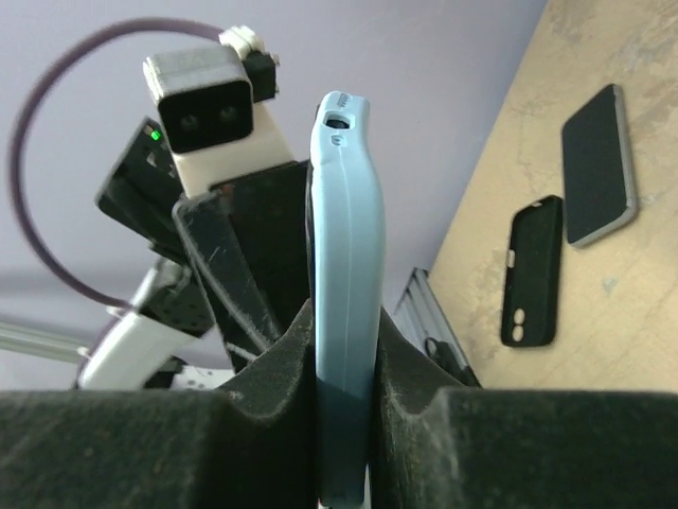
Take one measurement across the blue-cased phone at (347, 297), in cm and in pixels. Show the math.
Actual span ≈ 1.2 cm
Edge pixels: (313, 299), (380, 297)
Span in pixels = √((380 - 313)² + (299 - 297)²) = 67 px
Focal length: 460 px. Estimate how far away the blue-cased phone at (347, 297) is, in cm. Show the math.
Distance = focal length · actual span / span in pixels = 460 · 1.2 / 67 = 8.2 cm
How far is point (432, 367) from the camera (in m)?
0.091
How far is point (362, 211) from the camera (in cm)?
8.3
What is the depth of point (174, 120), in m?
0.203
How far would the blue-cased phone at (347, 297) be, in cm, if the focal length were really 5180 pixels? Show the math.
Distance = focal length · actual span / span in pixels = 5180 · 1.2 / 67 = 92.8 cm
